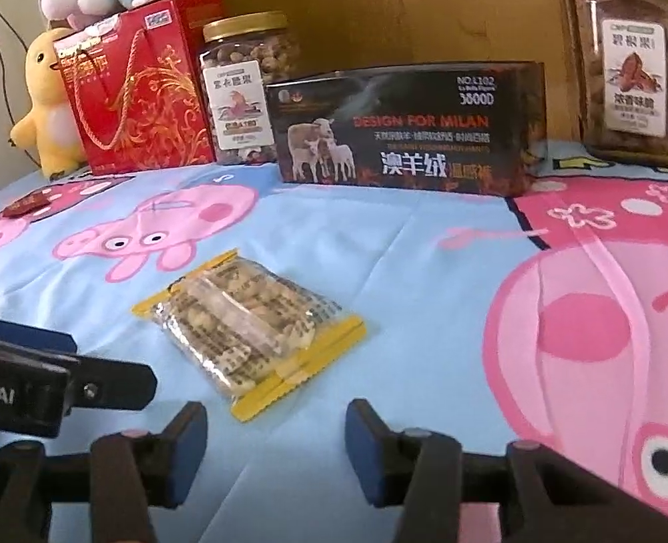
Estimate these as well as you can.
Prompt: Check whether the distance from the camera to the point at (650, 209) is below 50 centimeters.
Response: yes

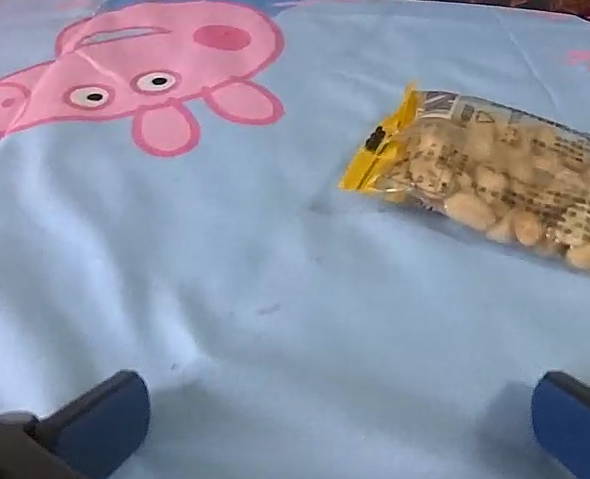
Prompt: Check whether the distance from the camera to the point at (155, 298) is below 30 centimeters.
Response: yes

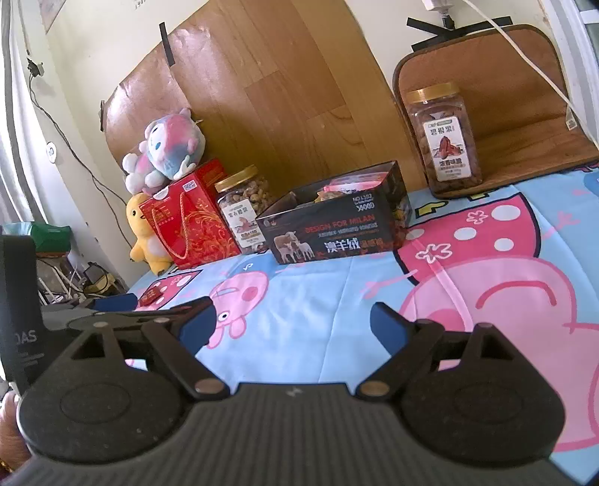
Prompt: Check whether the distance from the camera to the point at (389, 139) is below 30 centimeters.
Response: no

